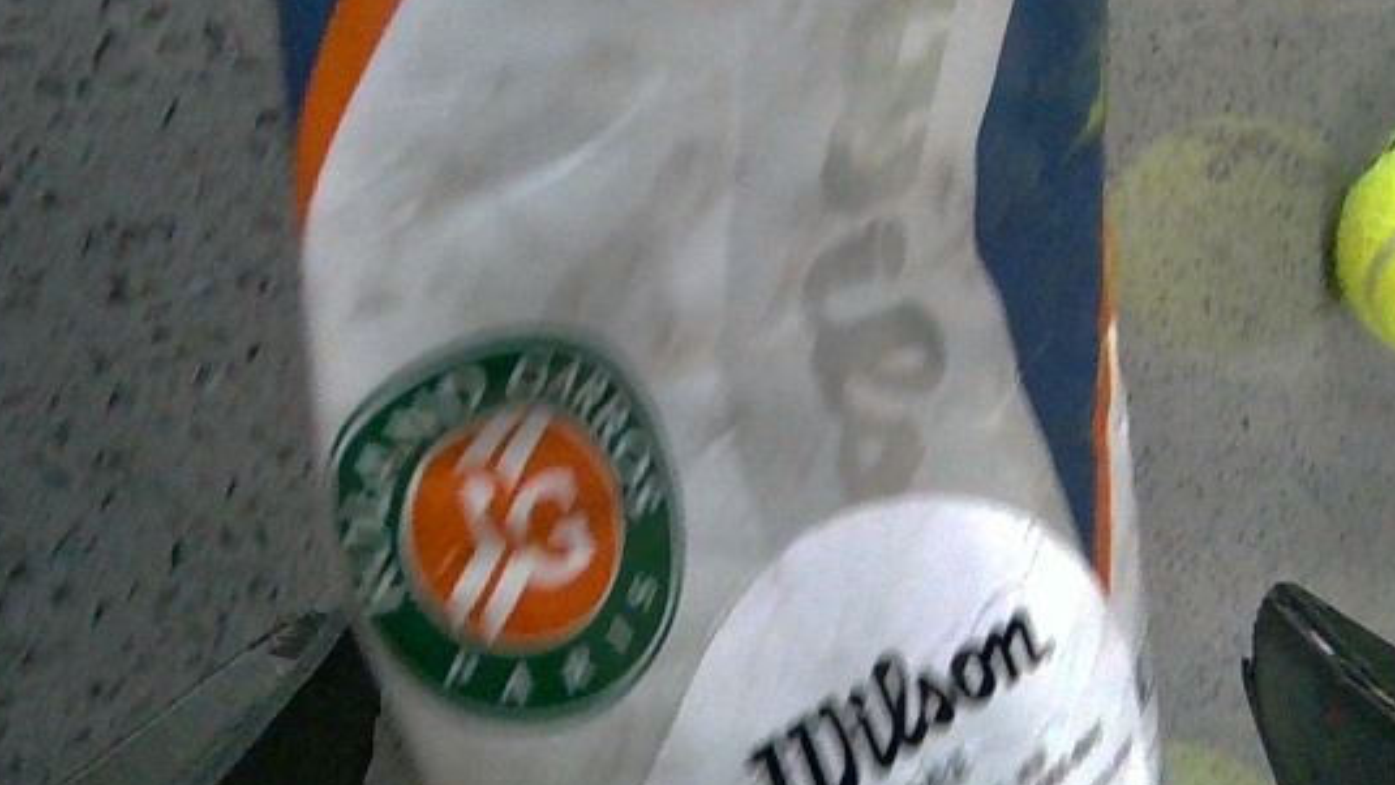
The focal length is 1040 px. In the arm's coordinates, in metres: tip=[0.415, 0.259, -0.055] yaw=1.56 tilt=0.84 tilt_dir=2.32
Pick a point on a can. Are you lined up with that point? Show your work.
Can: pixel (741, 392)
Spot straight below the gripper: (797, 608)
Error right in the image ≈ -0.018 m
Error up in the image ≈ 0.021 m
Image right, in the arm's axes = (cos(yaw), sin(yaw)) = (cos(1.56), sin(1.56)) = (0.011, 1.000)
Image up, in the arm's axes = (-sin(yaw), cos(yaw)) = (-1.000, 0.011)
Move = error right × image right + error up × image up = -0.018 × (0.011, 1.000) + 0.021 × (-1.000, 0.011) = (-0.021, -0.018) m
New position = tip + move = (0.415, 0.259) + (-0.021, -0.018) = (0.394, 0.241) m
Distance to move = √((-0.021)² + (-0.018)²) = 0.028 m
Lined up (within 0.02 m)? 0.028 ≥ 0.02, so no
